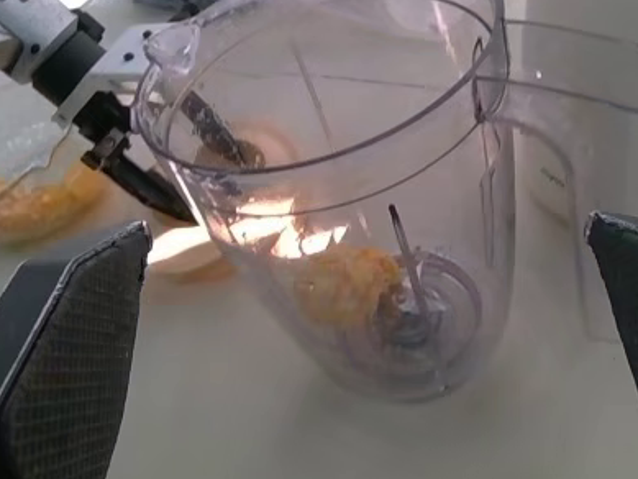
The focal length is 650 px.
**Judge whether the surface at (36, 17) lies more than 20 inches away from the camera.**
Nope.

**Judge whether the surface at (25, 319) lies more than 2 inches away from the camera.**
Yep.

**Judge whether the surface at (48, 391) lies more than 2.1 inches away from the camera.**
Yep.

